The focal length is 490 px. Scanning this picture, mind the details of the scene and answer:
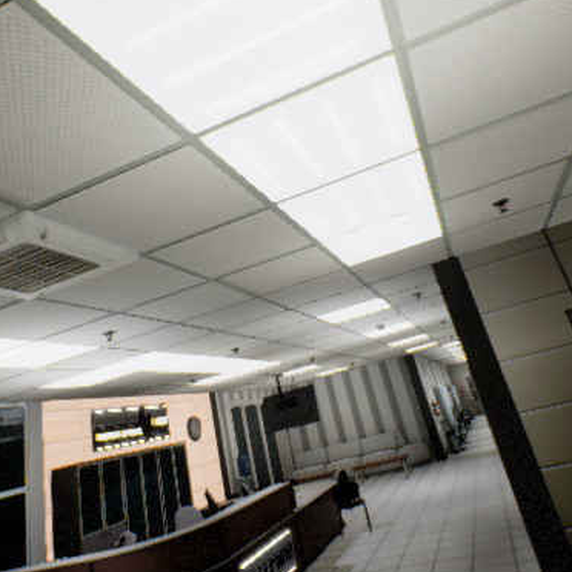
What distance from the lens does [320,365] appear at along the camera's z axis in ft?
45.4

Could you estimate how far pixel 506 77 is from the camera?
7.56 feet

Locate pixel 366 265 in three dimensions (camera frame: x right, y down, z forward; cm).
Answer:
(82, -24, 507)

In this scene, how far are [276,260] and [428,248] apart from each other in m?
1.70

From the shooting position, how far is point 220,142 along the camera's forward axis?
2.29 metres

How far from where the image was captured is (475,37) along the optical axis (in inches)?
77.0

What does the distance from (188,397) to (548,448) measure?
372 inches

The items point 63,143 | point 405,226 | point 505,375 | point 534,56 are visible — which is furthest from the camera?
point 505,375

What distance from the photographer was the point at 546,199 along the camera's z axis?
170 inches

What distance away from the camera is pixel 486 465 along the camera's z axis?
13.5 metres

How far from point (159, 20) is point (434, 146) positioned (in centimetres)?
187

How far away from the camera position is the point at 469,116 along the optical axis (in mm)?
2587

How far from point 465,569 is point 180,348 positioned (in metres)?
4.41

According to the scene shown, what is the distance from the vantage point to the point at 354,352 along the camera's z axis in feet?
42.2

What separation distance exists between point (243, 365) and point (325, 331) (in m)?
2.41

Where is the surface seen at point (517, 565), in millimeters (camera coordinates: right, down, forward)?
(2647, 3123, 6226)

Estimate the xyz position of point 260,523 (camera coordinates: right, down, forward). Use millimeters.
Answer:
(-350, 3162, 7281)

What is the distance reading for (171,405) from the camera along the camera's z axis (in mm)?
12197

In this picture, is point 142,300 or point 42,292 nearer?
point 42,292

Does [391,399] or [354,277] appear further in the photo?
[391,399]

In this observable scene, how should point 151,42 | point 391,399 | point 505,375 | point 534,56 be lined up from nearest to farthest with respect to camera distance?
point 151,42, point 534,56, point 505,375, point 391,399

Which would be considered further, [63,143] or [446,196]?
[446,196]

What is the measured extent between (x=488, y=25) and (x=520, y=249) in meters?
3.93
